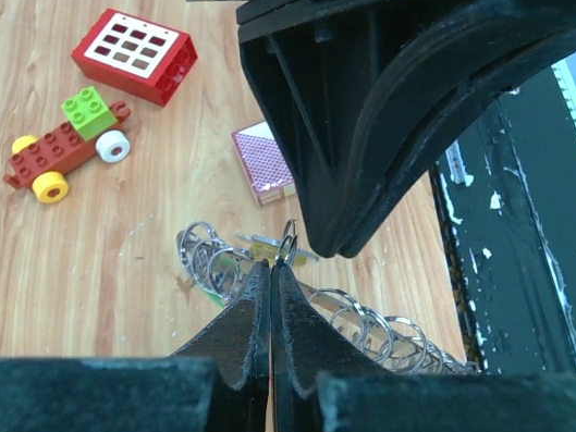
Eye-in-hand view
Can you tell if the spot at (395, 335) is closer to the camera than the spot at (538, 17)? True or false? false
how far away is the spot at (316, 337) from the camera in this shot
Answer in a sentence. It's 89 mm away.
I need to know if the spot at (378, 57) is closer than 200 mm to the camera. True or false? true
